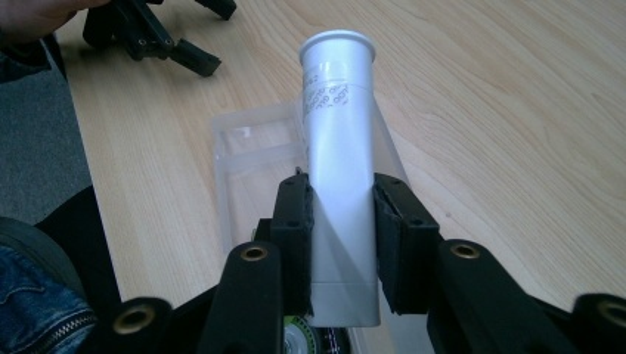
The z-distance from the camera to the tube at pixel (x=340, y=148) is 4in.
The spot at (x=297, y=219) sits 3in from the camera.
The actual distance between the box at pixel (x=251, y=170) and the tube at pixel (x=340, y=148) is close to 7in.
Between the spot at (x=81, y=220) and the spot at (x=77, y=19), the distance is 9in.
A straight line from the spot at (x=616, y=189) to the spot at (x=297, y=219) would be 11in long.
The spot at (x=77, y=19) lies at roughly 14in from the camera.
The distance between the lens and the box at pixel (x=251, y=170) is 10in.
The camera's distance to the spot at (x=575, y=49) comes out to 12in.
